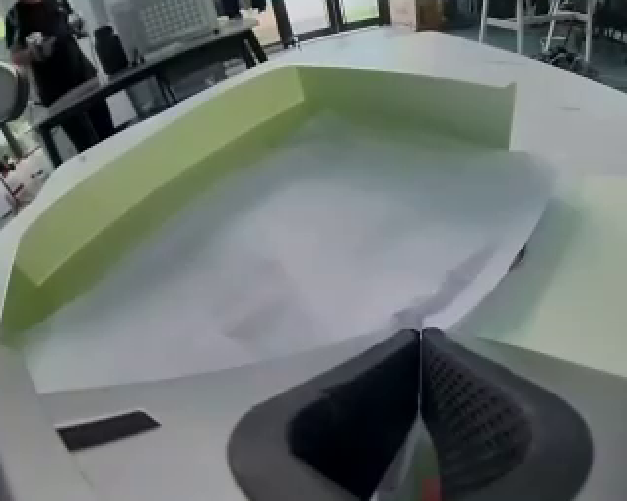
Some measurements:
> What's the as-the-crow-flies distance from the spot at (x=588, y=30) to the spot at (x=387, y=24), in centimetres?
366 cm
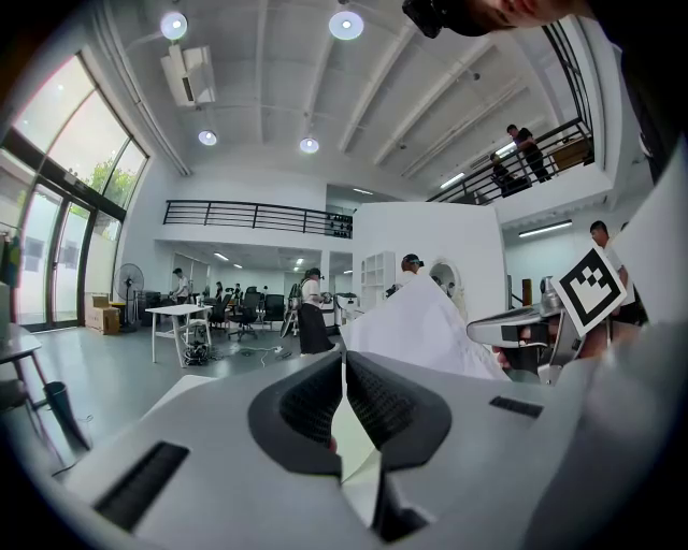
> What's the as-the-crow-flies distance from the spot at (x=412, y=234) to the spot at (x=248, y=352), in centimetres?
392 cm
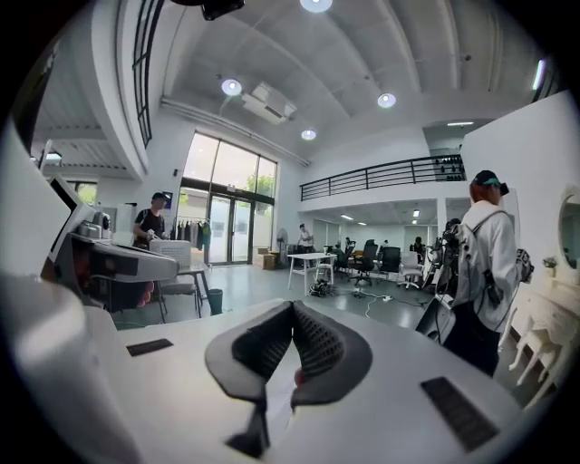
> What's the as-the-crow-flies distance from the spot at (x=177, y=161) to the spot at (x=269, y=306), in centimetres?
542 cm
